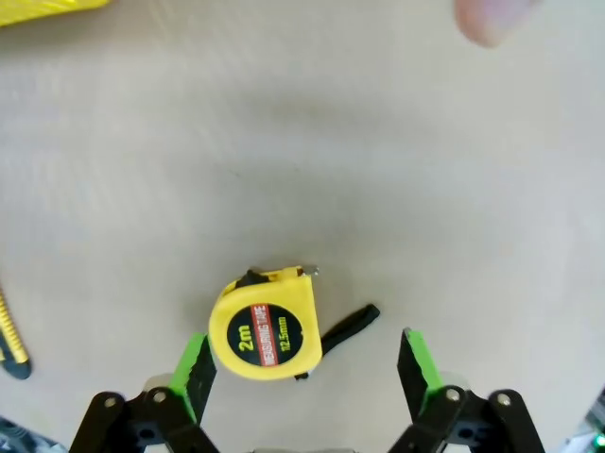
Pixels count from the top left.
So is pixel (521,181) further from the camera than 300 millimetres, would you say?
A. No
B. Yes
A
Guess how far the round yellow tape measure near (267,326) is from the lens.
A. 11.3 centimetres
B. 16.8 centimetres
B
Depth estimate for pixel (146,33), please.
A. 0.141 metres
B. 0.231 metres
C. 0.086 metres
A
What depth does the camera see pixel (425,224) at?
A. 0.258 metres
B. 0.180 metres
B
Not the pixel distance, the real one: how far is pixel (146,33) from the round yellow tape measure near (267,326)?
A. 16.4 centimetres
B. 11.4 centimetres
A
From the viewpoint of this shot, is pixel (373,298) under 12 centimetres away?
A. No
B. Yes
A
